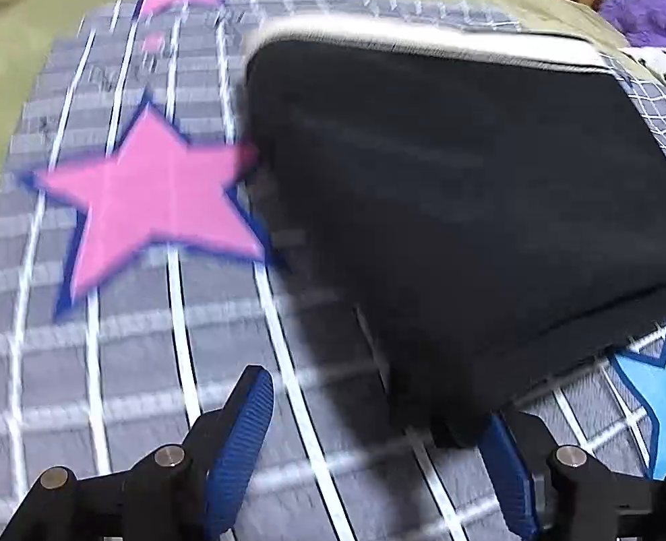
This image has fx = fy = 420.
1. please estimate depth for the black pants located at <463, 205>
Around 7.5 inches.
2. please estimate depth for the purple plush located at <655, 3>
Around 32.3 inches.
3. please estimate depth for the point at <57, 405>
Around 5.8 inches.
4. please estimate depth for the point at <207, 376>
Around 6.7 inches.
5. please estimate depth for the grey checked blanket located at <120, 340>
Around 6.8 inches.
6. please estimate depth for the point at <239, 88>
Around 11.9 inches.
